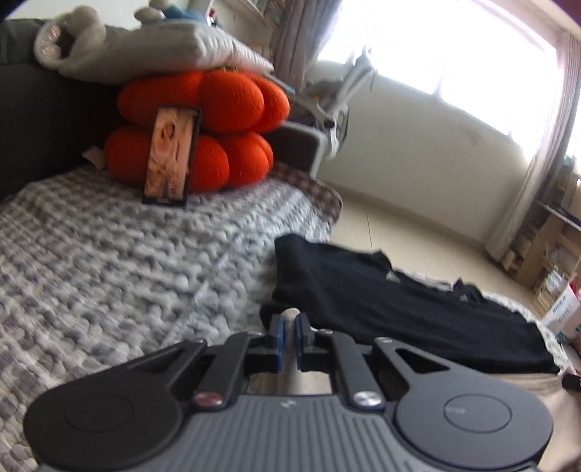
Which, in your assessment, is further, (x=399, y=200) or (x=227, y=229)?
(x=399, y=200)

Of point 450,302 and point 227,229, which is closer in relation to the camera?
point 450,302

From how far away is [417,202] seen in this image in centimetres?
214.6

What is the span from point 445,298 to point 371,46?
152.1cm

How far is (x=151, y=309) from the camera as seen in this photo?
21.6 cm

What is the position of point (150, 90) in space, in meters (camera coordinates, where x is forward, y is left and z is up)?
(0.366, 0.239, 0.289)

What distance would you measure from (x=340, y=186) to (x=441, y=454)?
233.5 centimetres

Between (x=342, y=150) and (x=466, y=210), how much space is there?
4.085ft

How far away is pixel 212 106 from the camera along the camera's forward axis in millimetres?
400

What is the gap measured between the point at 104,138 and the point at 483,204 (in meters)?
2.66

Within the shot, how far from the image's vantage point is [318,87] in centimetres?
125.1

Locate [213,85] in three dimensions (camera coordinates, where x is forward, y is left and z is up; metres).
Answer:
(0.388, 0.127, 0.293)

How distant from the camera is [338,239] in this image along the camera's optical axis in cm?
147.6

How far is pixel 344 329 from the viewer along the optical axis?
0.20 metres

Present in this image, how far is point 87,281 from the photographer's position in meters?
0.22

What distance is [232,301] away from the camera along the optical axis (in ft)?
0.77
